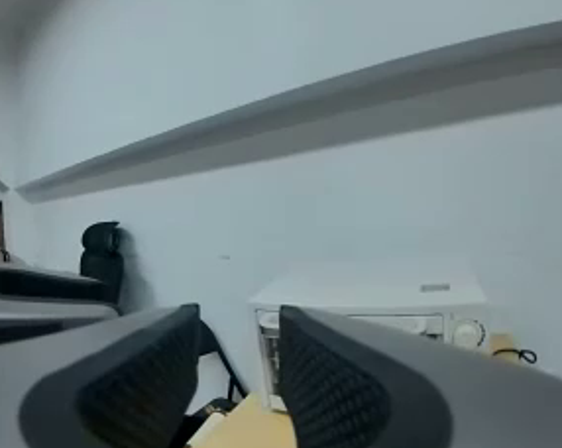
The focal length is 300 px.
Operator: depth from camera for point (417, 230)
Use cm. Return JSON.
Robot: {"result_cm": 82.6}
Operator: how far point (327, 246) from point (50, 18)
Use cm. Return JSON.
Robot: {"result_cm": 263.0}
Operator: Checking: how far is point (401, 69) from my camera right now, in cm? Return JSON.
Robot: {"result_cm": 70.6}
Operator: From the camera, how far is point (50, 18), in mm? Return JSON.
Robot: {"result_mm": 1547}
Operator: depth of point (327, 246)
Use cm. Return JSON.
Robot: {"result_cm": 95.4}
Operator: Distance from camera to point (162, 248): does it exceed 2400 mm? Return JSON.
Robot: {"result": false}
